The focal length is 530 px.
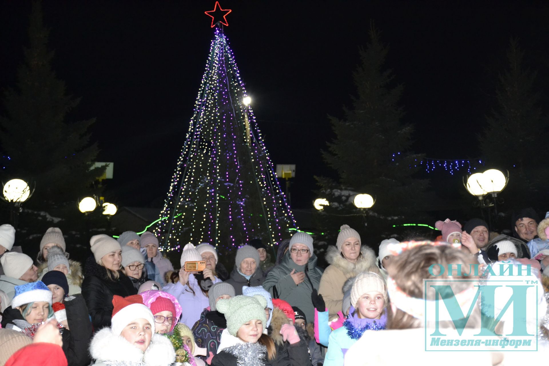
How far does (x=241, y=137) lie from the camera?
14016 mm

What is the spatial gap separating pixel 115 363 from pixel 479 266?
8.50 feet

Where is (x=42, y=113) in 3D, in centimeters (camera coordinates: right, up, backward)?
(-831, 250, -1898)

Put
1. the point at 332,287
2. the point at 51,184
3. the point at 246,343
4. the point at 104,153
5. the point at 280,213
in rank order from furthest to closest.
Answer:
the point at 104,153 → the point at 51,184 → the point at 280,213 → the point at 332,287 → the point at 246,343

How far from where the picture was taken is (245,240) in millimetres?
13609

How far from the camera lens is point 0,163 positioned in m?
18.3

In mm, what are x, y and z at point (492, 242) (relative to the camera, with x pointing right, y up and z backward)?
(2472, -679, -6000)

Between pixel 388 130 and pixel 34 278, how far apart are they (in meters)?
15.7

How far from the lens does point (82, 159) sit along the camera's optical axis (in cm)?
1969

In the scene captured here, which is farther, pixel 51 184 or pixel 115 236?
pixel 51 184

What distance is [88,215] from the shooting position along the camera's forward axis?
15562 mm

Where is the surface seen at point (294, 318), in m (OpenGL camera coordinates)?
(0.20, -1.36, -5.32)

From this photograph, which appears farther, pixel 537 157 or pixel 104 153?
pixel 104 153

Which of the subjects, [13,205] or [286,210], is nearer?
[13,205]

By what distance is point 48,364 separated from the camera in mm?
2705

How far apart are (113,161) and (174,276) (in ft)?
107

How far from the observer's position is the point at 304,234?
6.39m

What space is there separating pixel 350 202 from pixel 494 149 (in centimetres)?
727

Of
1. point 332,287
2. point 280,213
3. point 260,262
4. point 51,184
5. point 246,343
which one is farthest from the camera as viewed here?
point 51,184

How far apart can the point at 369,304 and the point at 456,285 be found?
8.05ft

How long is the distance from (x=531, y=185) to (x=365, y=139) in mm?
6446

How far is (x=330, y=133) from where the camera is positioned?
1516 inches

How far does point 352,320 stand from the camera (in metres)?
4.17
